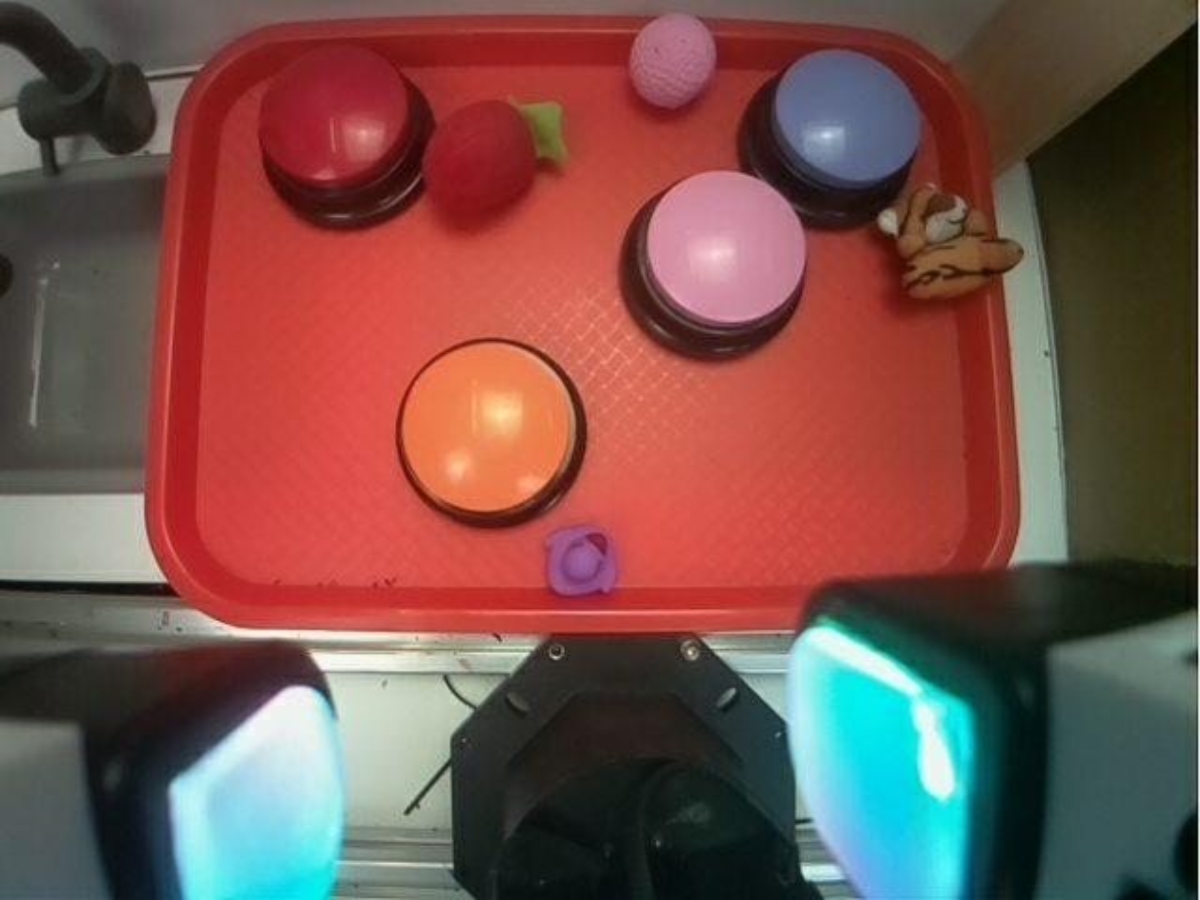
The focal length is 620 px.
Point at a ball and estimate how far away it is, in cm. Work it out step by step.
Pixel: (672, 62)
Endpoints: (630, 60), (715, 60)
Size in the image = 715 - 630 = 85 px
Real size ~ 4.0 cm
Depth = focal length * real size / size in the image = 620 * 4.0 / 85 = 29.2 cm
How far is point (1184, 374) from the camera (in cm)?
23.4
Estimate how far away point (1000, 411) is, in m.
0.285
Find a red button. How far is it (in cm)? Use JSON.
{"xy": [336, 126], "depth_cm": 27.5}
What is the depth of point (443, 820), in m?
0.280
